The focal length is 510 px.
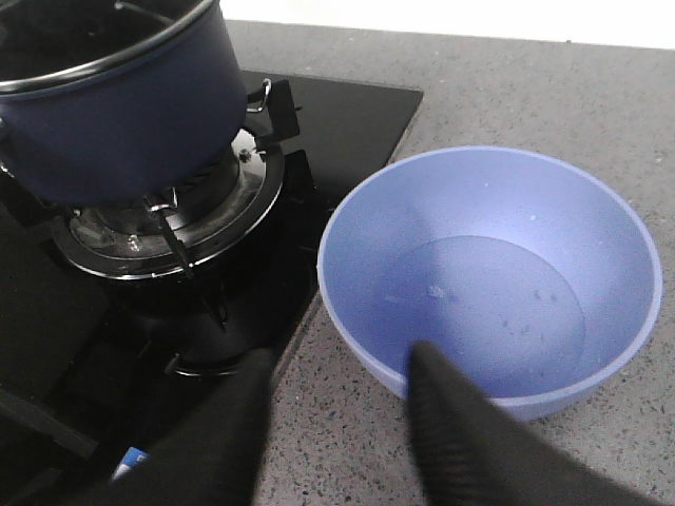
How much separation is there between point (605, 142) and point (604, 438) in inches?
8.66

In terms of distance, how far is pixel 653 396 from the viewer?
25.3 centimetres

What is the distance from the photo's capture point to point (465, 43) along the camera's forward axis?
0.490 meters

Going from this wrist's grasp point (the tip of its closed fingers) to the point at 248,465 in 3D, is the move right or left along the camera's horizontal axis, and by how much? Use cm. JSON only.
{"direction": "left", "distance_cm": 1.7}

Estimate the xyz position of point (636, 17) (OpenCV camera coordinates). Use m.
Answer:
(0.252, -0.192, 0.444)

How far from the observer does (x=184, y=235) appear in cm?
34.8

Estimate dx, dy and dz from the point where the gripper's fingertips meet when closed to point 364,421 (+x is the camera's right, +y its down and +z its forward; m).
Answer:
(0.011, 0.060, 0.148)

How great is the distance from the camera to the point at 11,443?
0.281 m

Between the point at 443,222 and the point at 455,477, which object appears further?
the point at 443,222

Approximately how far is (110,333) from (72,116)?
136 millimetres

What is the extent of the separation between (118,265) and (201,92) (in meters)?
0.132

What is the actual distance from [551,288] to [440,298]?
0.193 feet

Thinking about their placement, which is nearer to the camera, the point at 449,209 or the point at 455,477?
the point at 455,477

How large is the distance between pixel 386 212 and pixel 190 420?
224 millimetres

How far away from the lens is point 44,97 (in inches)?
9.64

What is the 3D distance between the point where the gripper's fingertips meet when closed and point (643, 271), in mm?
163

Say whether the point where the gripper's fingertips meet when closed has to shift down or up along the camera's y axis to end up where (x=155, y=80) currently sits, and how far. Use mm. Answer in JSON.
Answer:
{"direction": "up", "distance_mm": 113}

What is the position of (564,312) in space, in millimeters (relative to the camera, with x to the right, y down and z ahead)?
(114, 36, 265)

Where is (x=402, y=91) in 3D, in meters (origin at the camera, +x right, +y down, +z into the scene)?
(0.053, -0.131, 0.449)

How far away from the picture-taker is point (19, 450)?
0.911 feet

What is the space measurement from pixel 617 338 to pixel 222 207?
256 mm

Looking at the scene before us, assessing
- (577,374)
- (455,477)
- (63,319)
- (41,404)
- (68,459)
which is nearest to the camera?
(455,477)

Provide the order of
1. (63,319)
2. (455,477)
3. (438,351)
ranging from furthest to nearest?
(63,319) → (438,351) → (455,477)

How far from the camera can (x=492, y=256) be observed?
30.3 cm

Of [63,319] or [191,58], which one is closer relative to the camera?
[191,58]

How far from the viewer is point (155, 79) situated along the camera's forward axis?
26.2cm

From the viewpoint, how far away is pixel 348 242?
27.5 cm
